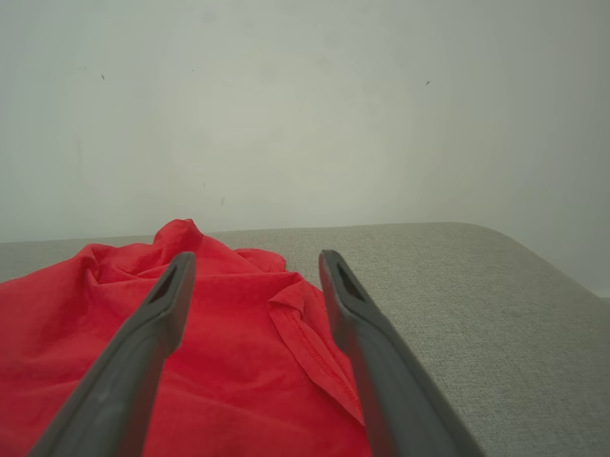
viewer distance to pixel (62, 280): 233 mm
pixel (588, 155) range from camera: 621 mm
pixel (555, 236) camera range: 686 mm
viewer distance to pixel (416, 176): 614 mm
